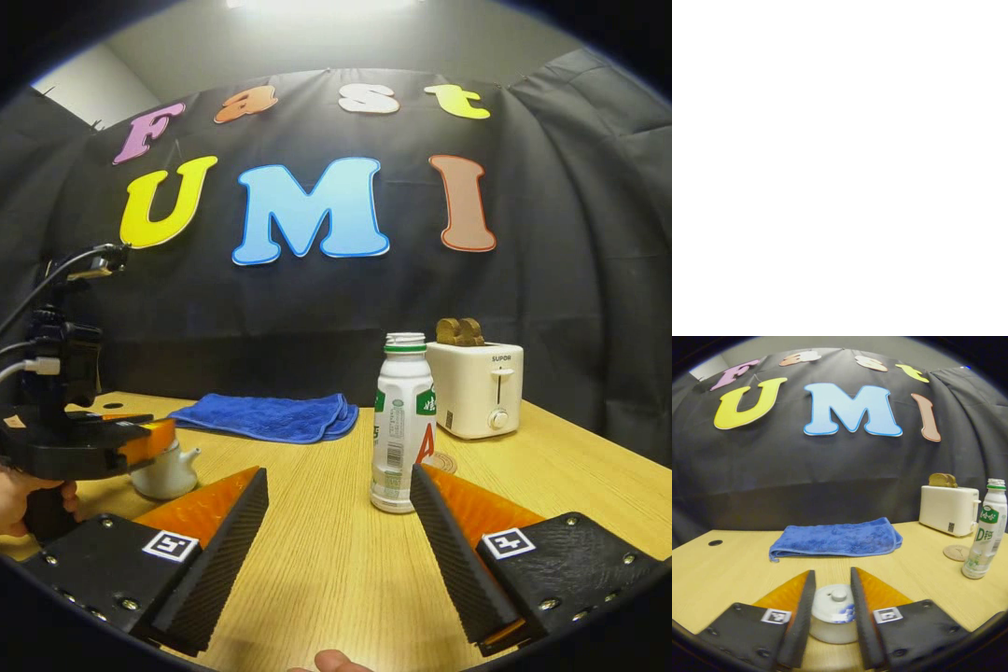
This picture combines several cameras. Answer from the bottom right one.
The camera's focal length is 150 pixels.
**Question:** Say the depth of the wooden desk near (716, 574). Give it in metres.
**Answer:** about 0.234 metres

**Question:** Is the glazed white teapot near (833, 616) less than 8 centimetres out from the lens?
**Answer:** no

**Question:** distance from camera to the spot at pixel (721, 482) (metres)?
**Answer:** about 0.491 metres

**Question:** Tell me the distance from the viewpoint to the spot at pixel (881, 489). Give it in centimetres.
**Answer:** about 56.9 centimetres

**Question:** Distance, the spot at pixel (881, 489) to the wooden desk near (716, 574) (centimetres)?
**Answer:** about 63.4 centimetres

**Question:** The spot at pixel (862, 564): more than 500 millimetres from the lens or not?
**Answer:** no

